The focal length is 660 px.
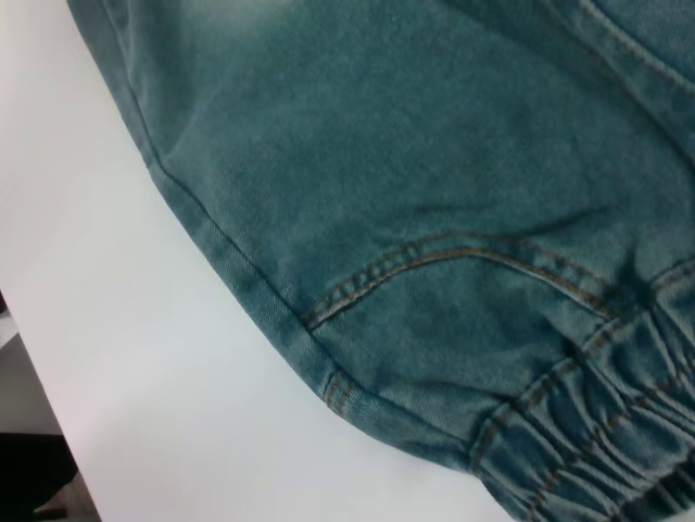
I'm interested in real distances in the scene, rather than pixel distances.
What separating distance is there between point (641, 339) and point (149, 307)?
0.678ft

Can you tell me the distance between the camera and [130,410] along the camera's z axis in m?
0.292

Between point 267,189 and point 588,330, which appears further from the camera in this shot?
point 267,189

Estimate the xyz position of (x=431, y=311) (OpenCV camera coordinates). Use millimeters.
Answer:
(27, 17, 231)

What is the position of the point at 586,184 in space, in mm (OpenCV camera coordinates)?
(75, -25, 213)

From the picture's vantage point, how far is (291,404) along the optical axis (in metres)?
0.256

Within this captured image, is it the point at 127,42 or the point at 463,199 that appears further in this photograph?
the point at 127,42

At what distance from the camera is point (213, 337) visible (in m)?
0.281

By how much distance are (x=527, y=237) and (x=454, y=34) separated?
80 millimetres

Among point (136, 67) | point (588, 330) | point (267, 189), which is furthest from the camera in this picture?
point (136, 67)

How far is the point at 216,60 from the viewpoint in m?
0.300

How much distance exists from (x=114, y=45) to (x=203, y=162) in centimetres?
10.9

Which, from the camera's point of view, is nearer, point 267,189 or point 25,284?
point 267,189

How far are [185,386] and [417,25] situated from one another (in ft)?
0.571

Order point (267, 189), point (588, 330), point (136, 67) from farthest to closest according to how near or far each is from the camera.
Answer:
1. point (136, 67)
2. point (267, 189)
3. point (588, 330)

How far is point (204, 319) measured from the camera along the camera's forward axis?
28.6 cm

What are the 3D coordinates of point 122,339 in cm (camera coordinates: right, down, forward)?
(-10.7, 3.5, 30.4)

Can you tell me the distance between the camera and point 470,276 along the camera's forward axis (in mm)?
229

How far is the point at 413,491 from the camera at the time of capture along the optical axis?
0.227 metres

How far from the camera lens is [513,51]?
22.9cm

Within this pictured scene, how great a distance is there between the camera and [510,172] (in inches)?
8.85

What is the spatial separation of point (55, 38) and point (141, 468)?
0.256 meters

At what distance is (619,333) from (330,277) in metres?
0.105
